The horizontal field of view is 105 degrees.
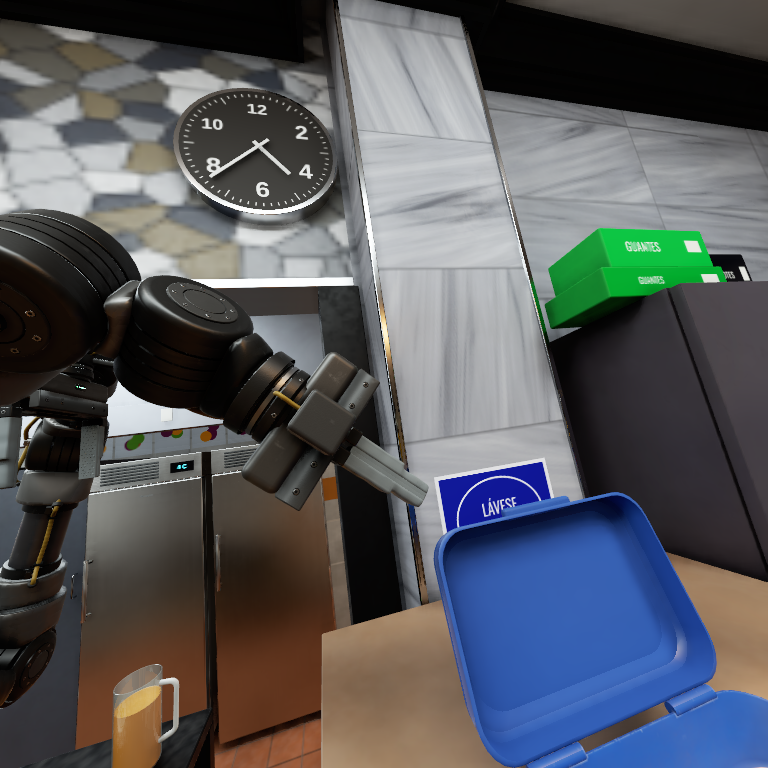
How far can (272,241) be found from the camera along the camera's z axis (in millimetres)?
709

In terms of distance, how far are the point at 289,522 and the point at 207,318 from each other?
7.446 feet

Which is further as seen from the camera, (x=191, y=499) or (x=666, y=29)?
(x=191, y=499)

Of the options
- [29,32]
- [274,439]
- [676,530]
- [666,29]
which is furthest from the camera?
[666,29]

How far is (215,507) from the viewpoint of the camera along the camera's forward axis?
204.4 centimetres

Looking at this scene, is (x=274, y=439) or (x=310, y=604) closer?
(x=274, y=439)

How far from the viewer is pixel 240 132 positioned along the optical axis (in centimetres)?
71.6

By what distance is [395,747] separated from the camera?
9.87 inches

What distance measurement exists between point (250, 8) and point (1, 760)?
3666 millimetres

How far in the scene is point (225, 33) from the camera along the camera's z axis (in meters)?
0.79

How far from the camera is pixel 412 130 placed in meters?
0.68

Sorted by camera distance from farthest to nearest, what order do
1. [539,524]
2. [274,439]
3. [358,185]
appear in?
[358,185] > [539,524] > [274,439]

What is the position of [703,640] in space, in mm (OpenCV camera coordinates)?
(261, 209, 237)

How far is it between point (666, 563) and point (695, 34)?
6.140 ft

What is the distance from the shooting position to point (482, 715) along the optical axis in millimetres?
210

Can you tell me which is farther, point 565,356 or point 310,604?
point 310,604

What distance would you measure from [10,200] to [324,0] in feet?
3.26

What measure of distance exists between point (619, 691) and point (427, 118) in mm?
995

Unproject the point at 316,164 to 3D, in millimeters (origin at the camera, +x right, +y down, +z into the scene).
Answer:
(-172, -559, 740)

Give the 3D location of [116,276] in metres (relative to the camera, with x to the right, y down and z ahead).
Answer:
(-0.171, -0.069, 0.186)

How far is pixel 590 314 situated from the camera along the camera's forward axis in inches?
22.51

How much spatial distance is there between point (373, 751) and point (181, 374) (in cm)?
35.0

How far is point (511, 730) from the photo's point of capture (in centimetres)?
20.8
